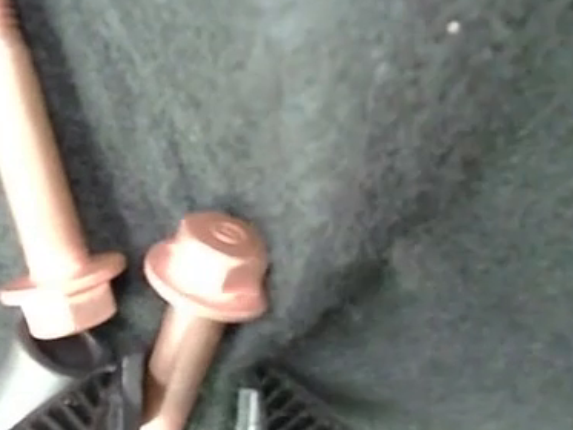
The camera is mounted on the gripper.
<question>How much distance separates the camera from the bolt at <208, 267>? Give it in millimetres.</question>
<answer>Approx. 114 mm</answer>
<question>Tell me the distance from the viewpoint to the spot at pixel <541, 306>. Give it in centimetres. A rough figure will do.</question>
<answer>Approx. 10 cm</answer>
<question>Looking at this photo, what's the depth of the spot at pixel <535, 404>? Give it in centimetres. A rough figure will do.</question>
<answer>Approx. 11 cm</answer>
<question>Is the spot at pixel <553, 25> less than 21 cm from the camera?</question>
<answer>Yes</answer>
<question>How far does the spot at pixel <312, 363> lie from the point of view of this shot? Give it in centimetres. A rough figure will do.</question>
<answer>Approx. 12 cm</answer>
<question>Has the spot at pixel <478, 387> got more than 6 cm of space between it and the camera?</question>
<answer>Yes</answer>
